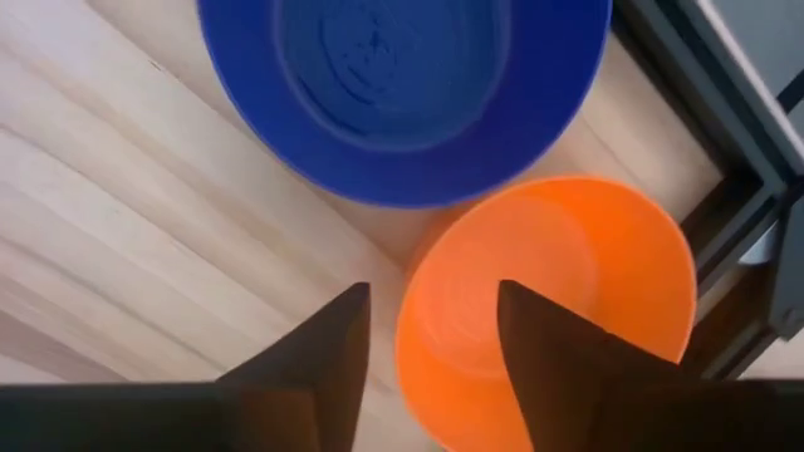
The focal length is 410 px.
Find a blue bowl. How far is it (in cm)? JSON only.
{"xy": [408, 96], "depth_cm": 16.5}
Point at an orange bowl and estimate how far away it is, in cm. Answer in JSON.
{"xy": [570, 236], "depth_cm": 19.7}
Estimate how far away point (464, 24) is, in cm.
16.1
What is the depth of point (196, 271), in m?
0.170
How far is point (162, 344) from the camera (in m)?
0.175
